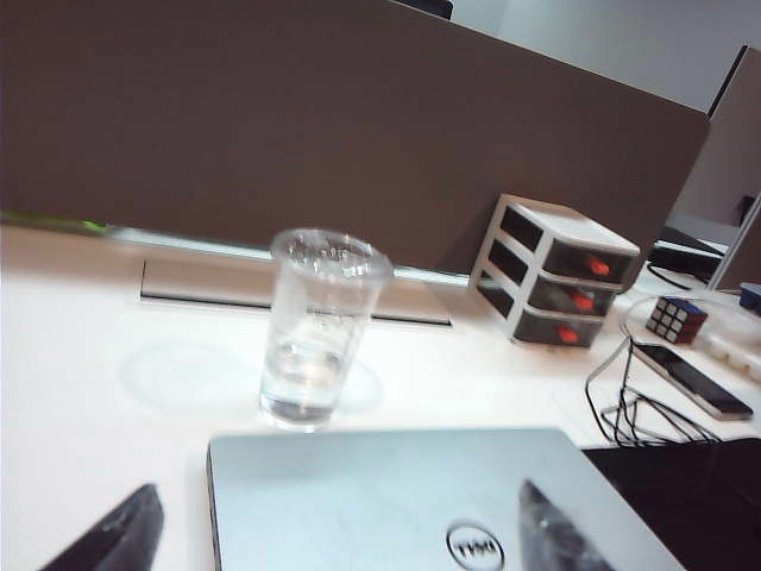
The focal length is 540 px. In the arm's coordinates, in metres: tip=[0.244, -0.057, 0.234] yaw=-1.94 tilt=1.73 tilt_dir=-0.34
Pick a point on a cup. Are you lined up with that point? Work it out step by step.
Cup: at (319, 327)
Going straight down, the gripper lands: below the picture
Error right in the picture ≈ -0.019 m
Error up in the picture ≈ 0.288 m
Picture right, in the arm's axes = (cos(yaw), sin(yaw)) = (cos(-1.94), sin(-1.94)) = (-0.361, -0.933)
Picture up, in the arm's axes = (-sin(yaw), cos(yaw)) = (0.933, -0.361)
Move = error right × picture right + error up × picture up = -0.019 × (-0.361, -0.933) + 0.288 × (0.933, -0.361) = (0.276, -0.086) m
New position = tip + move = (0.244, -0.057) + (0.276, -0.086) = (0.520, -0.143) m
Length of the move = √(0.276² + (-0.086)²) = 0.289 m
Lined up (within 0.02 m)? 0.289 ≥ 0.02, so no
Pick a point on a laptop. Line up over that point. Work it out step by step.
Laptop: at (416, 501)
Going straight down, the gripper lands: below the picture
Error right in the picture ≈ 0.076 m
Error up in the picture ≈ 0.228 m
Picture right, in the arm's axes = (cos(yaw), sin(yaw)) = (cos(-1.94), sin(-1.94)) = (-0.361, -0.933)
Picture up, in the arm's axes = (-sin(yaw), cos(yaw)) = (0.933, -0.361)
Move = error right × picture right + error up × picture up = 0.076 × (-0.361, -0.933) + 0.228 × (0.933, -0.361) = (0.185, -0.153) m
New position = tip + move = (0.244, -0.057) + (0.185, -0.153) = (0.429, -0.210) m
Length of the move = √(0.185² + (-0.153)²) = 0.240 m
Lined up already (within 0.02 m)? 0.240 ≥ 0.02, so no
